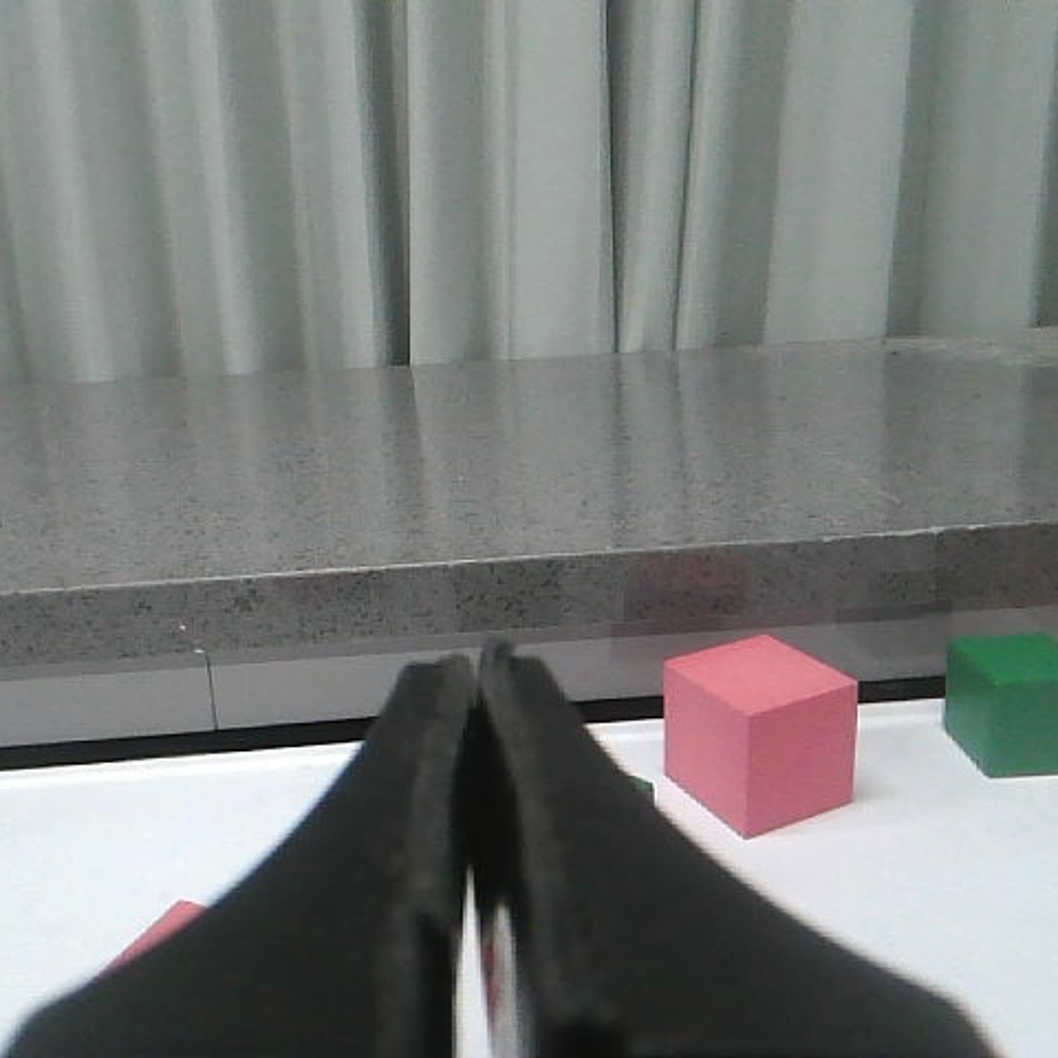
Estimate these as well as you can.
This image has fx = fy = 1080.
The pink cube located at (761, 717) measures 8.4 centimeters across.
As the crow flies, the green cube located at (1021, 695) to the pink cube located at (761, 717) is 13.2 centimeters.
